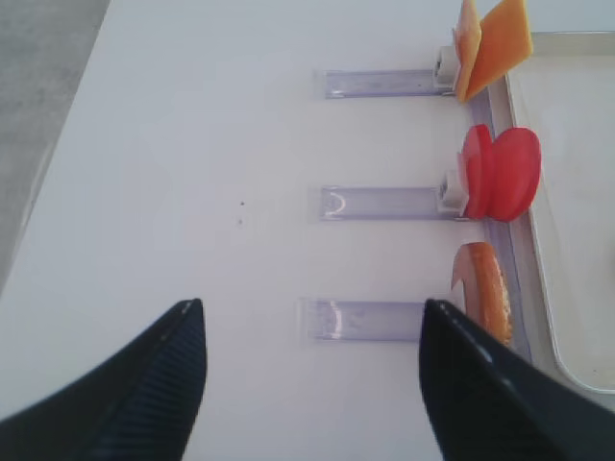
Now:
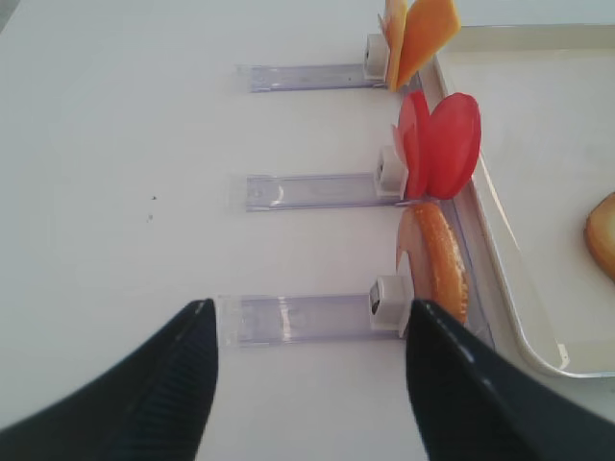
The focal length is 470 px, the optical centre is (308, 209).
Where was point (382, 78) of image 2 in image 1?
[452, 87]
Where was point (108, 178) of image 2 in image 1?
[203, 181]
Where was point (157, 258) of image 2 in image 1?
[246, 259]
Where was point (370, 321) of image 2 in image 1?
hidden
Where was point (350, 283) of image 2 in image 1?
[409, 293]
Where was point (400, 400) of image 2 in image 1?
hidden
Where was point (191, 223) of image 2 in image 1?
[273, 228]
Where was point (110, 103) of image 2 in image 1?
[201, 107]
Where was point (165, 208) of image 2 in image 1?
[251, 213]
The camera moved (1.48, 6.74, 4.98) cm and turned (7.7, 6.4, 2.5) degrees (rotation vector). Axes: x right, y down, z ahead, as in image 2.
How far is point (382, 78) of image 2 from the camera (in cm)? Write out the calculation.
In image 1: (452, 87)
Lens distortion: small
Without the rotation = (452, 87) rotated by (-7.7, -6.4, -2.5) degrees = (390, 150)
Parallax in y = 150 - 78 = 72 px
Pixels from centre = 150 - 209 = -59 px
Depth = (focal length * move down - pixels from centre * move ahead) / parallax = (470 * 6.74 - (-59) * 4.98) / 72 = (3167.8 - (-293.82)) / 72 = 3461.62 / 72 = 48.1 cm
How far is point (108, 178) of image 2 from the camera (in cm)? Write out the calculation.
In image 1: (203, 181)
Lens distortion: small
Without the rotation = (203, 181) rotated by (-7.7, -6.4, -2.5) degrees = (146, 250)
Parallax in y = 250 - 178 = 72 px
Pixels from centre = 250 - 209 = 41 px
Depth = (focal length * move down - pixels from centre * move ahead) / parallax = (470 * 6.74 - 41 * 4.98) / 72 = (3167.8 - 204.18) / 72 = 2963.62 / 72 = 41.2 cm
